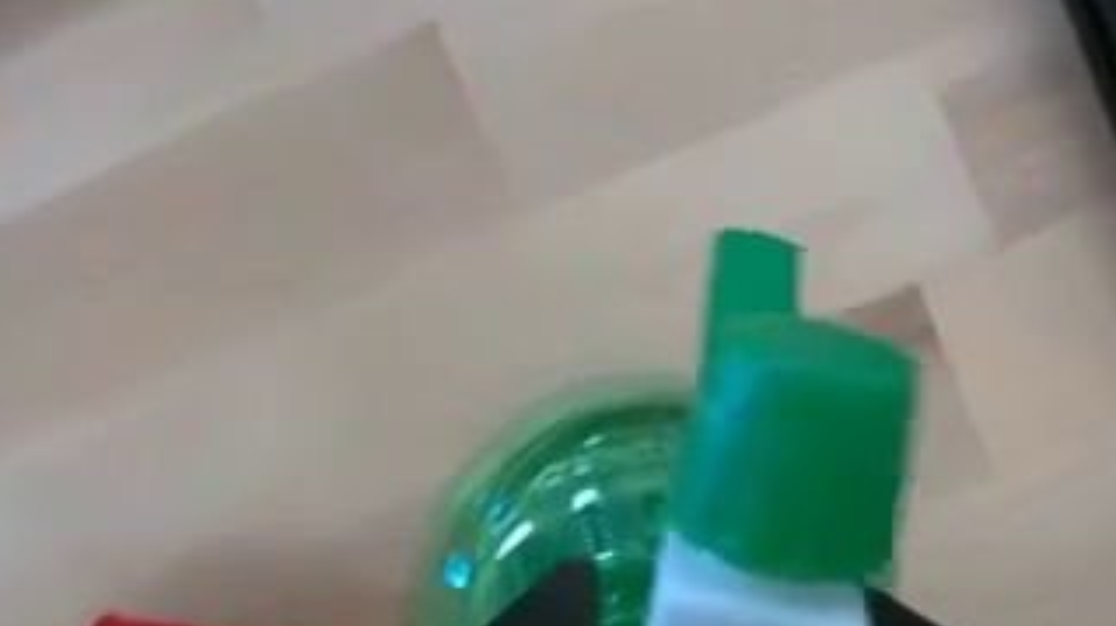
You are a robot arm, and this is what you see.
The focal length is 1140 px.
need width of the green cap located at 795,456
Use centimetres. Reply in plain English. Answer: About 1.3 centimeters, judging by the image.
